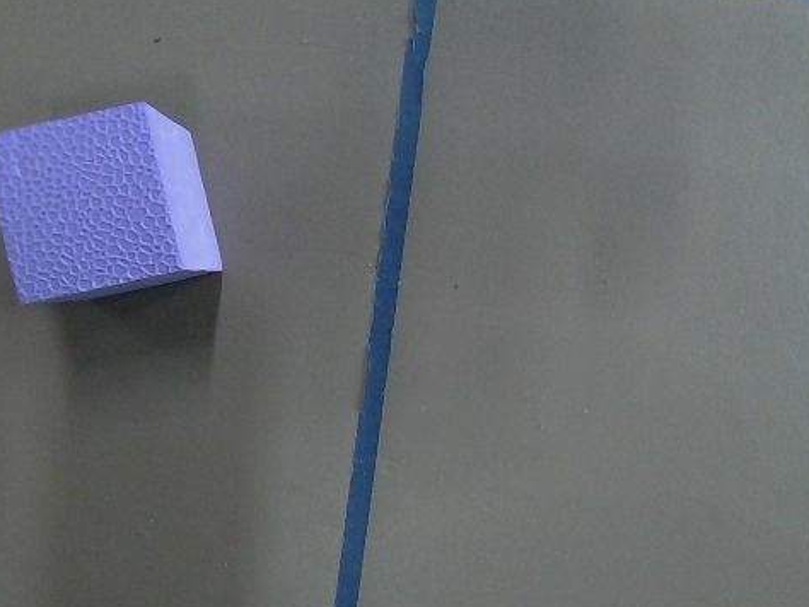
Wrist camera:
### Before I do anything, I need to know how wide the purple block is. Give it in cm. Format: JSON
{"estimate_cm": 7.8}

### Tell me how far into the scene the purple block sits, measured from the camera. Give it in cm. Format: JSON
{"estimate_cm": 27.8}

